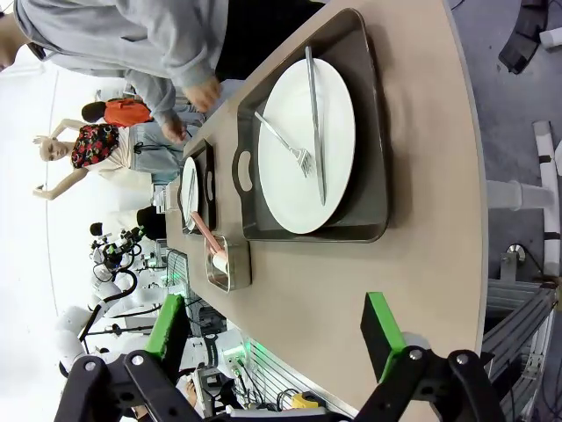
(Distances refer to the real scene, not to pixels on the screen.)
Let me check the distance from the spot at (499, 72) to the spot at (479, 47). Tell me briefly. 14 centimetres
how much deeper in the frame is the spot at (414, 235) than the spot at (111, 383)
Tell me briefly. Close to 22 centimetres.
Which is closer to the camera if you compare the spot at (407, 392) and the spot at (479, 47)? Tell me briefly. The spot at (407, 392) is nearer the lens.
